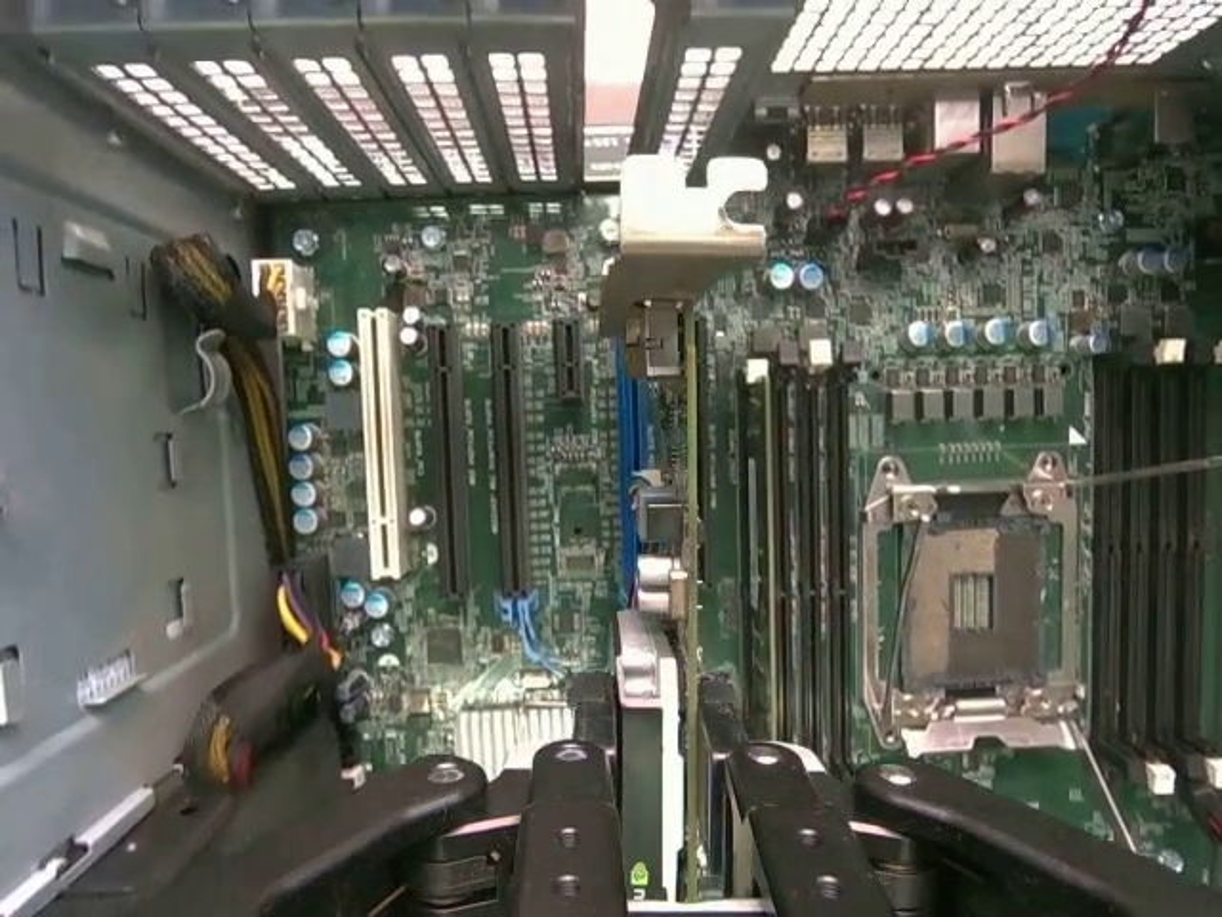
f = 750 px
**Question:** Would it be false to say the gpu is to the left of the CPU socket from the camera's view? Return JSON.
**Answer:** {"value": "no"}

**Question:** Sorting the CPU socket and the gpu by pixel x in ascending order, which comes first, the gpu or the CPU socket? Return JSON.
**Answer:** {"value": "the gpu"}

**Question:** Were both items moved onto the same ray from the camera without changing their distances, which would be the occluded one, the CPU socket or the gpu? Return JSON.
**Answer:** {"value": "the CPU socket"}

